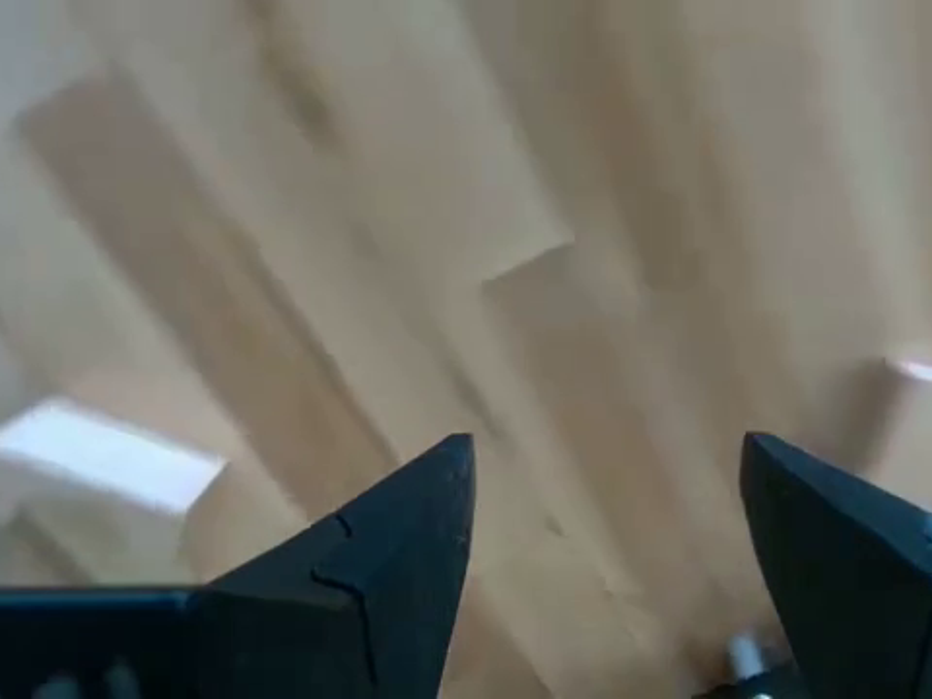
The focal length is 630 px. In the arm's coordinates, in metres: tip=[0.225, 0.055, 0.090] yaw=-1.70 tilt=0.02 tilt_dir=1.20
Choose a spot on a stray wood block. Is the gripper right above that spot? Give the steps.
Stray wood block: pixel (105, 484)
Going straight down, the gripper lands at: (596, 296)
Gap right in the picture ≈ -0.162 m
Gap up in the picture ≈ -0.059 m
Picture right, in the arm's axes = (cos(yaw), sin(yaw)) = (cos(-1.70), sin(-1.70)) = (-0.129, -0.992)
Picture up, in the arm's axes = (-sin(yaw), cos(yaw)) = (0.992, -0.129)
Move = gap right × picture right + gap up × picture up = -0.162 × (-0.129, -0.992) + (-0.059) × (0.992, -0.129) = (-0.038, 0.168) m
Target = tip + move = (0.225, 0.055) + (-0.038, 0.168) = (0.187, 0.223) m
Distance to move = √((-0.038)² + 0.168²) = 0.172 m
Lined up (within 0.02 m)? 0.172 ≥ 0.02, so no
